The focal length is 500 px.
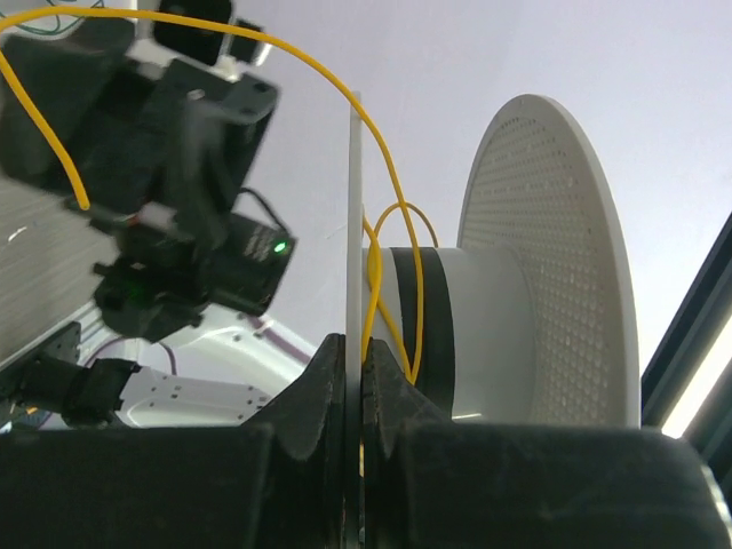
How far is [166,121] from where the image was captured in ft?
0.815

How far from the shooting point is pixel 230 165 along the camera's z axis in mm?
247

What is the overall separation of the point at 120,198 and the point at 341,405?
187 mm

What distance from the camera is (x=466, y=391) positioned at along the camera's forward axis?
0.576 ft

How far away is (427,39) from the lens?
0.723 metres

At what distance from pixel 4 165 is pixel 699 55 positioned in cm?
85.7

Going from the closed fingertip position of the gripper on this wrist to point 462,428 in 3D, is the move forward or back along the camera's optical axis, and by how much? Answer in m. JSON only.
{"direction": "back", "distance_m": 0.115}

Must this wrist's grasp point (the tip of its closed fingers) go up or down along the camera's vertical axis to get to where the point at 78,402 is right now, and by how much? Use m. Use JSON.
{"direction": "down", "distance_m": 0.131}

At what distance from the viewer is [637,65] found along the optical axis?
722 mm

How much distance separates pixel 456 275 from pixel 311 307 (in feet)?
2.338

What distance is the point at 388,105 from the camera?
0.759 m

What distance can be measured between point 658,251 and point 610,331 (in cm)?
82.3

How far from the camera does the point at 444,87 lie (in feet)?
2.449

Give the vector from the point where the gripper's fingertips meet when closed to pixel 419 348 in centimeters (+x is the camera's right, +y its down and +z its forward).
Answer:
(2.3, 0.7, 2.4)

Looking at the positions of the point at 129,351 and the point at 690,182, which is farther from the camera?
the point at 129,351

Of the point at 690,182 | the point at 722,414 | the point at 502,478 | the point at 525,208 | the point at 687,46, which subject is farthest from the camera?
the point at 722,414

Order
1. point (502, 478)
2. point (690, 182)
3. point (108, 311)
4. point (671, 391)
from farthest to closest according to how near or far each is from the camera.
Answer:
point (671, 391), point (690, 182), point (108, 311), point (502, 478)

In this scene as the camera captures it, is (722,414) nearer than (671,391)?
Yes

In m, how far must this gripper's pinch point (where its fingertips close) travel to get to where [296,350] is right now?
0.305

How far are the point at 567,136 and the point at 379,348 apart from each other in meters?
0.082

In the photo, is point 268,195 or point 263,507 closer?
point 263,507

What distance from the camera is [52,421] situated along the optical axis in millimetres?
651

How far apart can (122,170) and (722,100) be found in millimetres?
842

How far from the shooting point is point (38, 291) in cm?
58.8

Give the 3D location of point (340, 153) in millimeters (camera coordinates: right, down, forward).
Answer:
(-41, -192, 789)

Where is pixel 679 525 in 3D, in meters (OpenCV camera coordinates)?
(0.019, 0.015, 0.030)

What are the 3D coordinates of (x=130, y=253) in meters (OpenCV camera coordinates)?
(-0.159, -0.014, 0.332)
